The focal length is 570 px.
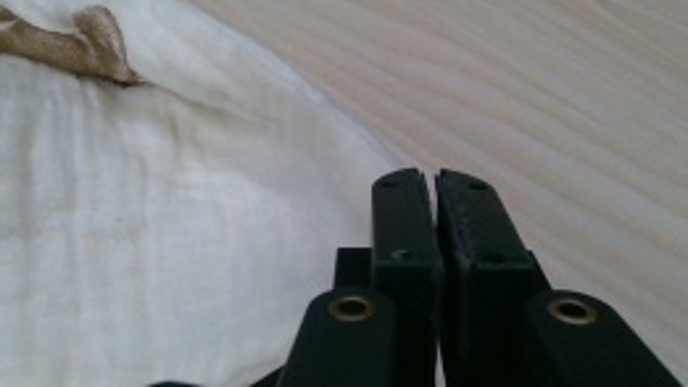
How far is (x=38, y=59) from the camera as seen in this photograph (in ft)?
0.57

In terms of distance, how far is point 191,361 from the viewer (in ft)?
0.44

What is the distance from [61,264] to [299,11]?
0.388 ft

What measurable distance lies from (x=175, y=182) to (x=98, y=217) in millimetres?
22

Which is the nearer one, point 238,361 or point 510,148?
point 238,361

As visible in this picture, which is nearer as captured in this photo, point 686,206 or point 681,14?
point 686,206

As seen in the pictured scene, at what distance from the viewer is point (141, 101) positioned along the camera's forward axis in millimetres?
177

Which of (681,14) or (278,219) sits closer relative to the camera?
(278,219)

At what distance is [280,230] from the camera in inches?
6.12

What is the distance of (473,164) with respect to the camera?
177 mm

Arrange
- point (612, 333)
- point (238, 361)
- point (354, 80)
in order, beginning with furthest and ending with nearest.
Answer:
point (354, 80) > point (238, 361) > point (612, 333)

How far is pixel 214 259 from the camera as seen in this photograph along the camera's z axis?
0.497 feet

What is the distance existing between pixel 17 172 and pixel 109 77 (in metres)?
0.04

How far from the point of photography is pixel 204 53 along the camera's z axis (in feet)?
0.55

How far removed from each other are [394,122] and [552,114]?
2.10 inches

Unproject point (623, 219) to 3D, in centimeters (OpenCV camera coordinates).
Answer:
(8.4, 0.8, 16.7)

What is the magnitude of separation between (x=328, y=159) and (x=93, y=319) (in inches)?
2.82

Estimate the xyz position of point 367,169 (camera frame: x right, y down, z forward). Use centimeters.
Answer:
(0.7, -0.7, 15.7)

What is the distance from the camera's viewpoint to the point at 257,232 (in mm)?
156

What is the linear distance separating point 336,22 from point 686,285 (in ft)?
0.47

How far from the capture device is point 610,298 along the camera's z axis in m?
0.15

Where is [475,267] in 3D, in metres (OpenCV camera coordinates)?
(0.017, 0.009, 0.073)

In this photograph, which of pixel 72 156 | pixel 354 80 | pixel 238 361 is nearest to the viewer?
pixel 238 361
